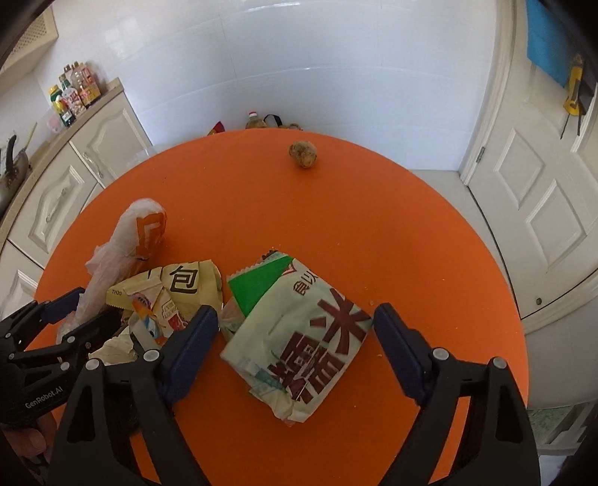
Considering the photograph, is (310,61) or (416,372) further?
(310,61)

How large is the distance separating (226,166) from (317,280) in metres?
0.144

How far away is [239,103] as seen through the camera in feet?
2.484

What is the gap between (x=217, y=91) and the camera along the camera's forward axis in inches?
27.48

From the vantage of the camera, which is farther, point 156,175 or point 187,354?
point 156,175

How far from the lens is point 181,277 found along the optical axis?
0.120 m

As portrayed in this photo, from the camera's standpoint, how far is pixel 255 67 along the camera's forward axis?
63.2 centimetres

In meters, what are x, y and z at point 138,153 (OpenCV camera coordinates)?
(-0.667, -0.399, 0.773)

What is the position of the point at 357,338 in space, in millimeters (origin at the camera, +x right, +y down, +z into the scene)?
(30, 43, 98)

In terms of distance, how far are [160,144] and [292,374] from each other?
3.703 feet

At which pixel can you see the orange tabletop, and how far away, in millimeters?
[373,231], 138 millimeters

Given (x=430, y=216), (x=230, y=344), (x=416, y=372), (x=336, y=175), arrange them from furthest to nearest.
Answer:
(x=336, y=175) → (x=430, y=216) → (x=230, y=344) → (x=416, y=372)

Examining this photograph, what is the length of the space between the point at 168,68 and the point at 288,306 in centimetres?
96.3

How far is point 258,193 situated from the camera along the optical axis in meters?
0.169

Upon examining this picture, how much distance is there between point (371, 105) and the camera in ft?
2.476

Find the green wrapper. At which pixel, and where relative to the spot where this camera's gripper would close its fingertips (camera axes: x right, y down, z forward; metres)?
[299, 336], offset (0.002, 0.003, -0.033)

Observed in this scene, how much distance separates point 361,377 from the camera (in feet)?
0.314

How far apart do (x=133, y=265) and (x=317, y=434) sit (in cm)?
14.5

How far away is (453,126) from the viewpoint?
76.4 centimetres
